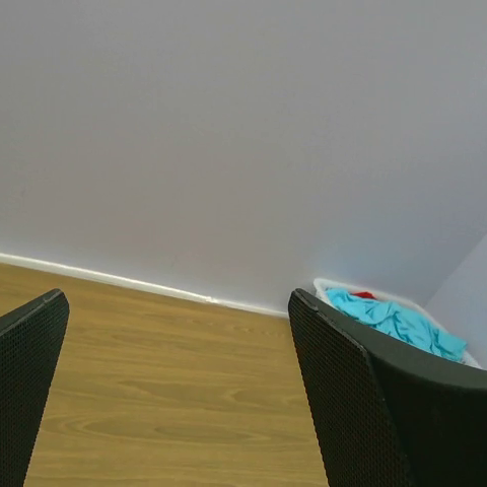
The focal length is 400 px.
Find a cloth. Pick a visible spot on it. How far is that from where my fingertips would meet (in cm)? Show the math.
Where the fingertips would meet: at (175, 298), depth ≈ 14.9 cm
Cloth: at (403, 324), depth ≈ 88.6 cm
Ahead = object depth - fingertip depth = 88.6 - 14.9 = 73.7 cm
Right of the fingertips ≈ 48.0 cm
Down from the fingertips ≈ 15.1 cm
Distance = √(ahead² + right² + down²) = √(73.7² + 48.0² + 15.1²) = 89.2 cm
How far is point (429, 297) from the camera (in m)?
1.006
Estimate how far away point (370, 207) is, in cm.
82.0
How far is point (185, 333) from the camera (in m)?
0.732
